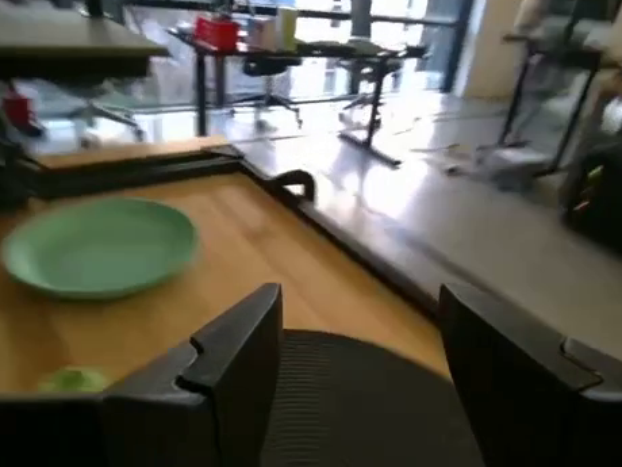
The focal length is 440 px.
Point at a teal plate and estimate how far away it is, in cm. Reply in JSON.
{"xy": [100, 248], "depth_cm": 52.4}
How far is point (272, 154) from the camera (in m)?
3.246
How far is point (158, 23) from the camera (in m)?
3.245
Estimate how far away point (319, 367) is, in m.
0.401
